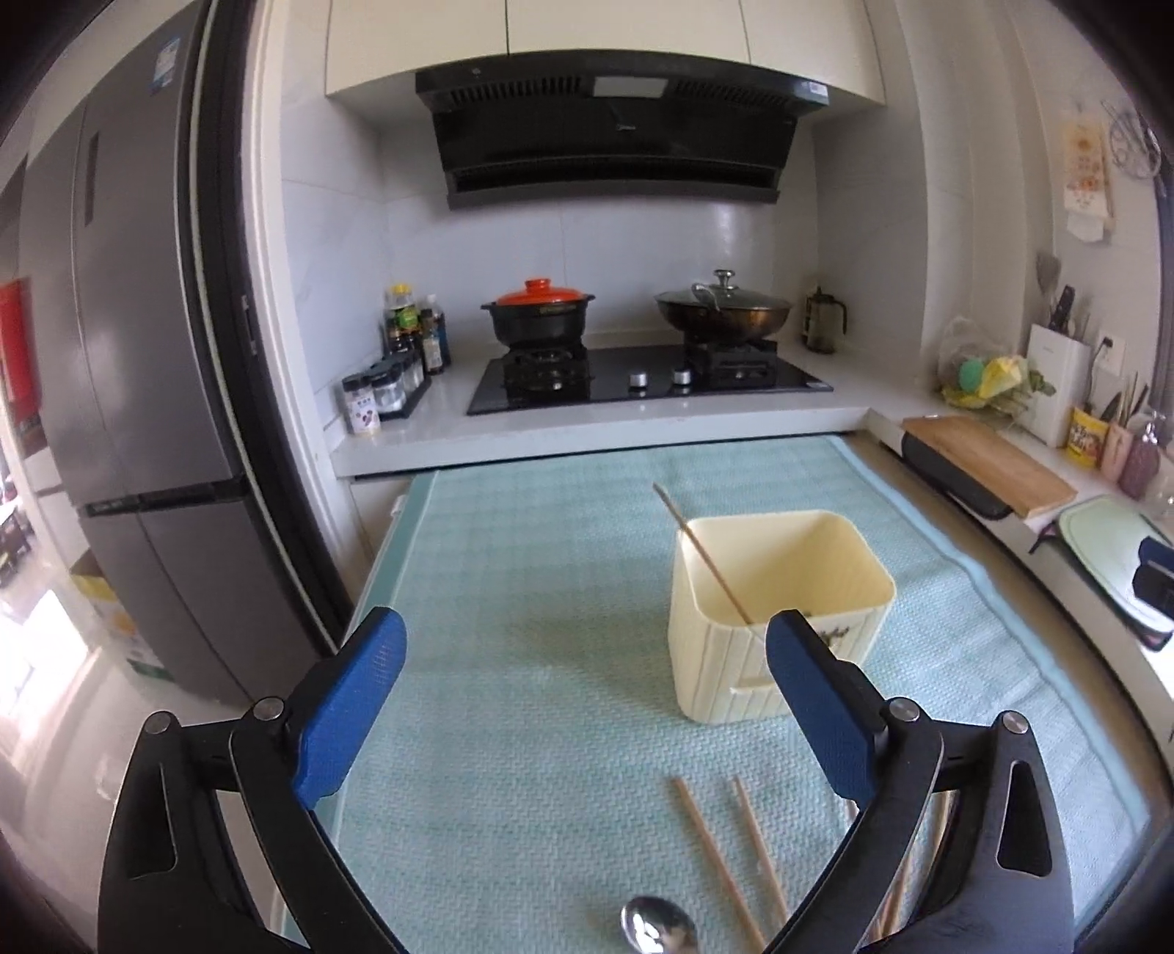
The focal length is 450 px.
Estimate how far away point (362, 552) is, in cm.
81.5
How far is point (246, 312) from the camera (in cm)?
51.8
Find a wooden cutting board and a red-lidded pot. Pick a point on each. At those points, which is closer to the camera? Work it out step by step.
Wooden cutting board: pixel (972, 439), depth ≈ 57.7 cm
Red-lidded pot: pixel (540, 316), depth ≈ 88.1 cm
Compare the depths: 57.7 < 88.1
Closer: wooden cutting board
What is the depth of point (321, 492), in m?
0.697
